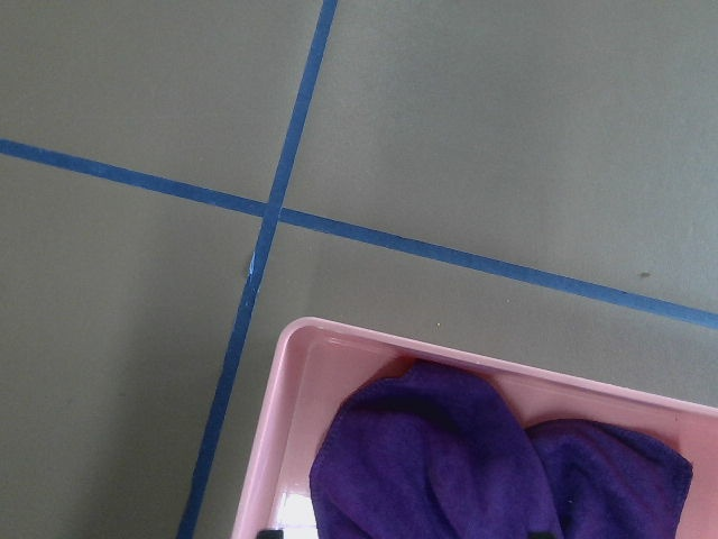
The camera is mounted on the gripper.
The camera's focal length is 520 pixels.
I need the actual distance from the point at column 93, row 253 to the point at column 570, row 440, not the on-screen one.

33.5 cm

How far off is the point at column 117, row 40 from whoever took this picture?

36.9 cm

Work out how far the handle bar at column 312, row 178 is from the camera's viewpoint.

No handle bar in view, so I can't say.

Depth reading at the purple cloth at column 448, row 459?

31.9 cm

